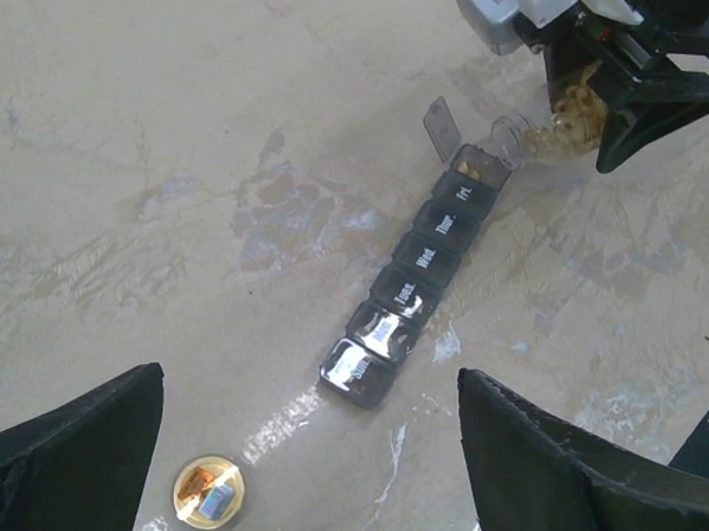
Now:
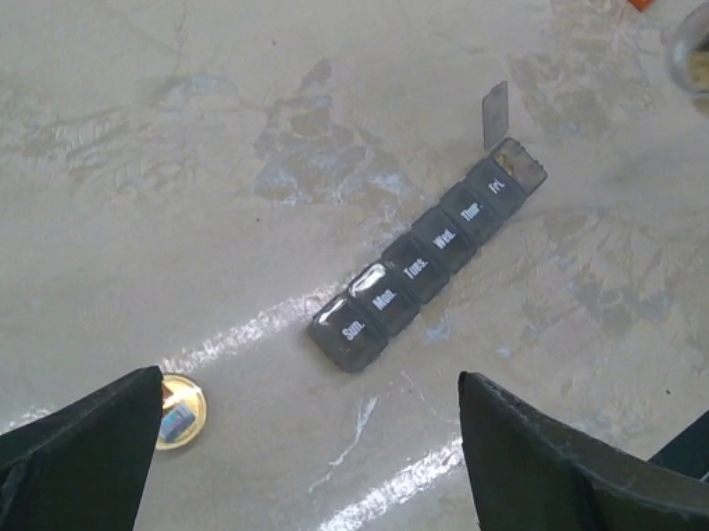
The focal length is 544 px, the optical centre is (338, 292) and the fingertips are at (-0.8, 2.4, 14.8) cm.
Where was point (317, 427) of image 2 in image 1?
[354, 469]
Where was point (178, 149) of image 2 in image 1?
[165, 252]
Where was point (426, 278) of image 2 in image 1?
[418, 300]
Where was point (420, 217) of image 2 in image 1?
[398, 245]
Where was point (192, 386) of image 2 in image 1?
[226, 464]
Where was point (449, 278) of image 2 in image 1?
[442, 293]
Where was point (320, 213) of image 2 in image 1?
[306, 269]
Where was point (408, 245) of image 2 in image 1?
[392, 274]
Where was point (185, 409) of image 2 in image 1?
[223, 485]
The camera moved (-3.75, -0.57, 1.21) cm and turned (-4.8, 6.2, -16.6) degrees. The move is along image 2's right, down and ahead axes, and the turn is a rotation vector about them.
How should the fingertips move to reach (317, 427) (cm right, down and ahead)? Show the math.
Same point in image 1: (354, 469)
Lens distortion: small
Without the rotation = (354, 469) rotated by (4.8, -6.2, 16.6) degrees = (252, 410)
Disparity in x = 252 - 317 = -65 px
Pixels from centre = 252 - 338 = -86 px
Depth = (focal length * move right - pixels from centre * move ahead) / disparity = (544 * (-3.75) - (-86) * 1.21) / (-65) = (-2040 - (-104.06)) / (-65) = -1935.94 / (-65) = 29.8 cm
Right of the camera = (x - centre x) * depth / focal length = (317 - 338) * 29.8 / 544 = -1.2 cm
Down from the camera = (y - centre y) * depth / focal length = (427 - 292) * 29.8 / 544 = 7.4 cm
From the fingertips = (right, down, depth) - fingertips = (-1.2, 7.4, 29.8) - (-0.8, 2.4, 14.8) = (-0.4, 5.0, 15.0) cm
Between the fingers? no
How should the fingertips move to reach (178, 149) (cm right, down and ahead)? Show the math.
Same point in image 1: (165, 252)
Lens distortion: small
Without the rotation = (165, 252) rotated by (4.8, -6.2, 16.6) degrees = (122, 144)
Disparity in x = 122 - 178 = -56 px
Pixels from centre = 122 - 338 = -216 px
Depth = (focal length * move right - pixels from centre * move ahead) / disparity = (544 * (-3.75) - (-216) * 1.21) / (-56) = (-2040 - (-261.36)) / (-56) = -1778.64 / (-56) = 31.8 cm
Right of the camera = (x - centre x) * depth / focal length = (178 - 338) * 31.8 / 544 = -9.4 cm
Down from the camera = (y - centre y) * depth / focal length = (149 - 292) * 31.8 / 544 = -8.4 cm
From the fingertips = (right, down, depth) - fingertips = (-9.4, -8.4, 31.8) - (-0.8, 2.4, 14.8) = (-8.6, -10.8, 17.0) cm
Between the fingers? no
